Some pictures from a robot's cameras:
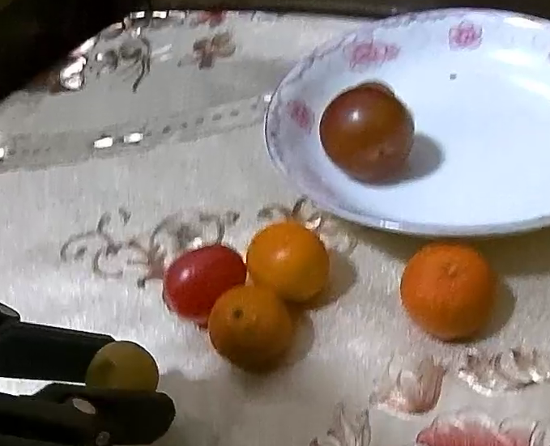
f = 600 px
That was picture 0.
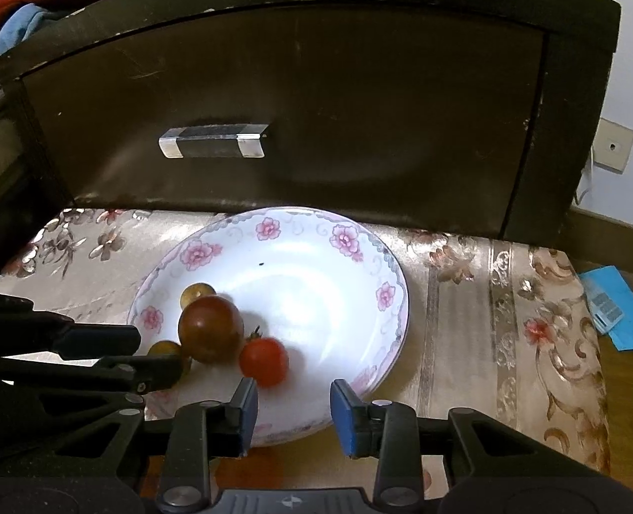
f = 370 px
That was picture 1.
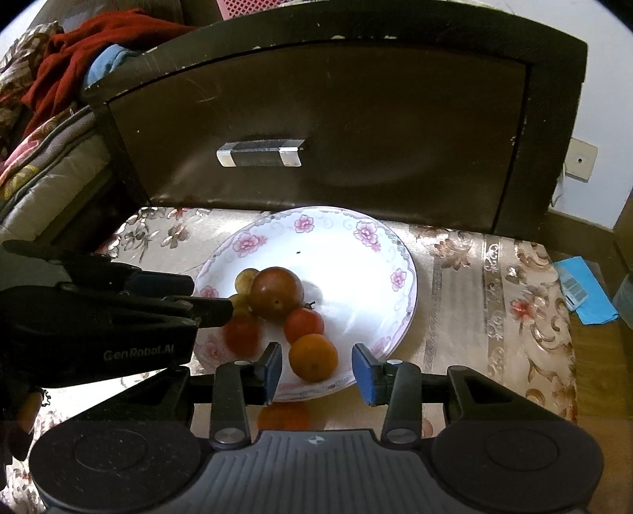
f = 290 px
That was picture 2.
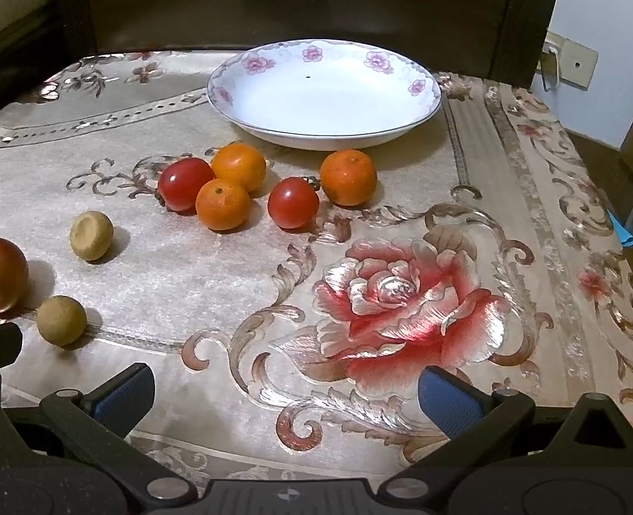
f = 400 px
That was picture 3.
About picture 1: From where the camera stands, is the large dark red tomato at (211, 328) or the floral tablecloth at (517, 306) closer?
large dark red tomato
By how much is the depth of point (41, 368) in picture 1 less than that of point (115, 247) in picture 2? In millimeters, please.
246
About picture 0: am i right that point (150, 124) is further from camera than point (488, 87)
yes
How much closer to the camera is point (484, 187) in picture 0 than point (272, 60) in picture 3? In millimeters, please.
89
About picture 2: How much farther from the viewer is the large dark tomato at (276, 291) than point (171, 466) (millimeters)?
167
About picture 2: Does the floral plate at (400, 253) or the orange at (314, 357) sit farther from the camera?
floral plate
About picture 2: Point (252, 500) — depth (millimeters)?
38
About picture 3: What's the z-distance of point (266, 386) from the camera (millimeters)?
169
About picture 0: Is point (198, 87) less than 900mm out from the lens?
yes
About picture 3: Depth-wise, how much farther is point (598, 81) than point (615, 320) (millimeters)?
467
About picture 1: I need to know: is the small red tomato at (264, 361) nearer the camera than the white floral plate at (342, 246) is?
yes
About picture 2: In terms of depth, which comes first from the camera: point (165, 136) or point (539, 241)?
point (539, 241)
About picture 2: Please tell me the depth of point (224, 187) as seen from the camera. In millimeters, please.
319
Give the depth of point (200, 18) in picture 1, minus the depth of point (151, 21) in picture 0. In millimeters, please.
-256
